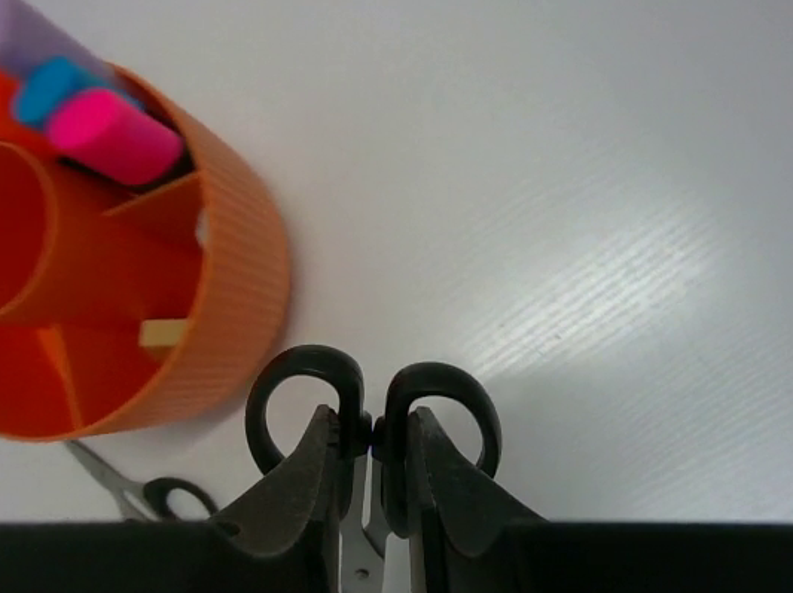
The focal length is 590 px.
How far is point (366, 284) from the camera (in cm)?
28.4
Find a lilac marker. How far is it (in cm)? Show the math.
Pixel: (5, 30)
Endpoints: (13, 76), (51, 24)
Span in the image = √((51 − 13)² + (76 − 24)²) = 64 px
Real span ≈ 2.0 cm
Distance from the camera = focal length × real span / span in the image = 590 × 2.0 / 64 = 18.4 cm
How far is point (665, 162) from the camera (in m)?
0.26
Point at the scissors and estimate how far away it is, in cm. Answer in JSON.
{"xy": [143, 501], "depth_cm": 30.3}
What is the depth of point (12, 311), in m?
0.19
